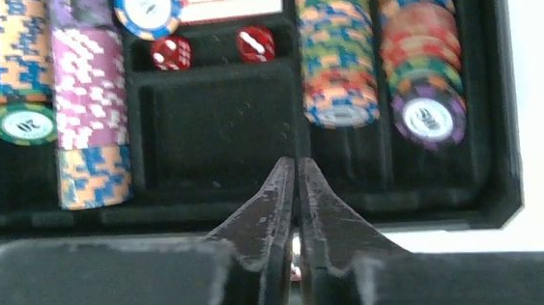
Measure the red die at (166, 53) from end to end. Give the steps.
True size ≈ 2.4 cm
Endpoints: (151, 53), (190, 53)
Size in the image = 190 − 151 = 39 px
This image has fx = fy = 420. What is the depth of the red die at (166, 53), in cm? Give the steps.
Depth = focal length × true size ÷ size in the image = 420 × 2.4 ÷ 39 = 25.8 cm
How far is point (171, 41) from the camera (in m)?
0.251
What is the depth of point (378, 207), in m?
0.219
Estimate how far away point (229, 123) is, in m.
0.262
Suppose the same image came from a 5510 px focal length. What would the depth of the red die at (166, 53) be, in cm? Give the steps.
Depth = focal length × true size ÷ size in the image = 5510 × 2.4 ÷ 39 = 339.1 cm
